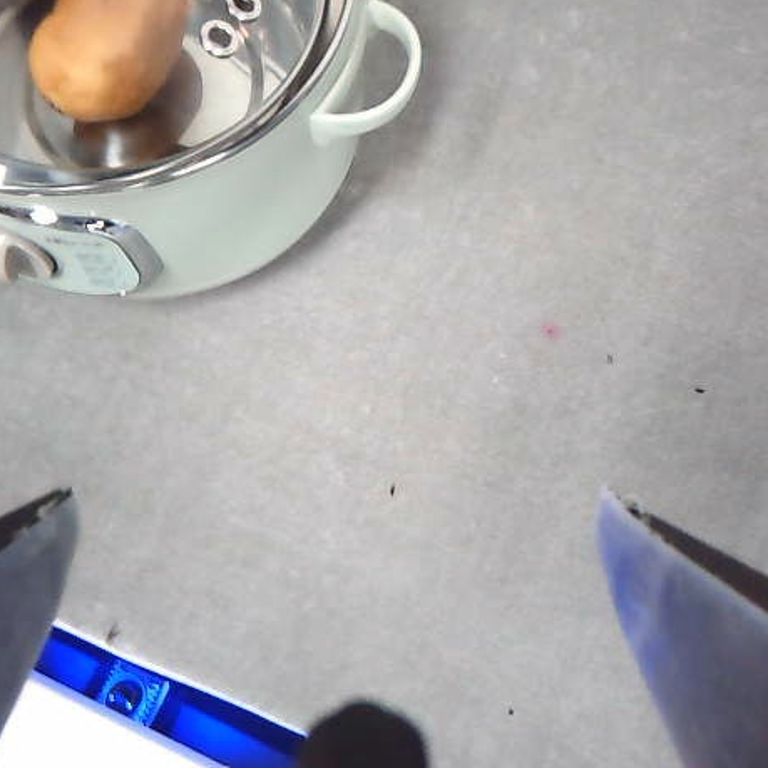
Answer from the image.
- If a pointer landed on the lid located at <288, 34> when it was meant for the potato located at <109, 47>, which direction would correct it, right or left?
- left
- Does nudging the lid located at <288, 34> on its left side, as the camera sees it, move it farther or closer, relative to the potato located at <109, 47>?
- farther
